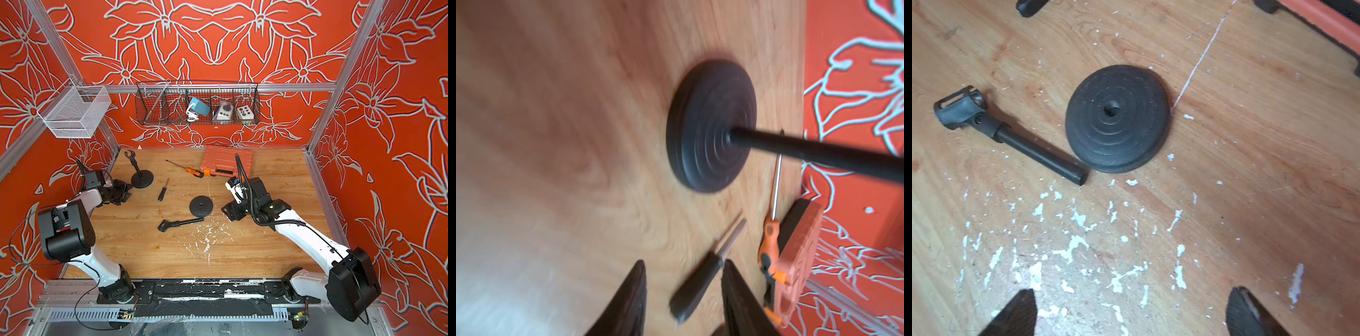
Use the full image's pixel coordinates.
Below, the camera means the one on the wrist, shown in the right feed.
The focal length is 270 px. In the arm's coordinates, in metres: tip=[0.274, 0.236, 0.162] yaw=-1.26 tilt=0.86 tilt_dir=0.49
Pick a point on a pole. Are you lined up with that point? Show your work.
Pole: pixel (1041, 153)
Spot straight below the gripper: (1169, 281)
Gap right in the image ≈ -0.128 m
Gap up in the image ≈ 0.112 m
Image right, in the arm's axes = (cos(yaw), sin(yaw)) = (cos(-1.26), sin(-1.26)) = (0.306, -0.952)
Image up, in the arm's axes = (-sin(yaw), cos(yaw)) = (0.952, 0.306)
Move = gap right · image right + gap up · image up = -0.128 · (0.306, -0.952) + 0.112 · (0.952, 0.306) = (0.067, 0.156) m
Goal = tip + move = (0.274, 0.236) + (0.067, 0.156) = (0.341, 0.392) m
Length of the move = √(0.067² + 0.156²) = 0.170 m
Lined up (within 0.02 m)? 0.170 ≥ 0.02, so no
